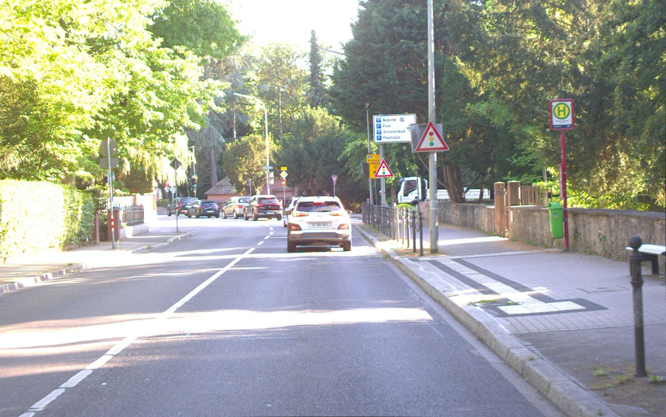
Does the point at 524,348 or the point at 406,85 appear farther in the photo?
the point at 406,85

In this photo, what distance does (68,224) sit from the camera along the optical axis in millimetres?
34912

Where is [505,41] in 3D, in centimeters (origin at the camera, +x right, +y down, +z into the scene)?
(424, -392, 2881)

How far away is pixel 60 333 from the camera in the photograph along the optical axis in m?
14.6

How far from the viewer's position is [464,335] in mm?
13729

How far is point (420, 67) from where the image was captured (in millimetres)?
56771

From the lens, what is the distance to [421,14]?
5457 cm

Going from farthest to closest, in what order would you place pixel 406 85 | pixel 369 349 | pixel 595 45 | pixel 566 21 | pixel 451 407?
pixel 406 85
pixel 566 21
pixel 595 45
pixel 369 349
pixel 451 407

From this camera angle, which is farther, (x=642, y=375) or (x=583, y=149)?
(x=583, y=149)

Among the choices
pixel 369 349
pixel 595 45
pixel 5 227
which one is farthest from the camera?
pixel 5 227

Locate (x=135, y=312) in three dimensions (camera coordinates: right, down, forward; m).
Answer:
(-2.76, 1.52, 16.77)

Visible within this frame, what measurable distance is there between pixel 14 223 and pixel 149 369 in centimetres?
1888

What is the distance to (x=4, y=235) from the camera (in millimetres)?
28256

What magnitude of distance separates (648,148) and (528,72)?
555cm

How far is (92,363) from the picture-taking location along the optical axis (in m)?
11.3

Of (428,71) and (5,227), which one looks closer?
(5,227)

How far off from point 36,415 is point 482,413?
324 cm

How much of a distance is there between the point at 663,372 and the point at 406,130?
42.2 metres

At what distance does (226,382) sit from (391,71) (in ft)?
153

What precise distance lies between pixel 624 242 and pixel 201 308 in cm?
814

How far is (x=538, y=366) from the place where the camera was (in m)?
10.2

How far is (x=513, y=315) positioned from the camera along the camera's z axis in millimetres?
13882

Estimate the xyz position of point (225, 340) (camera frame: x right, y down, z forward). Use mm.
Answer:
(-1177, 1500, 13263)
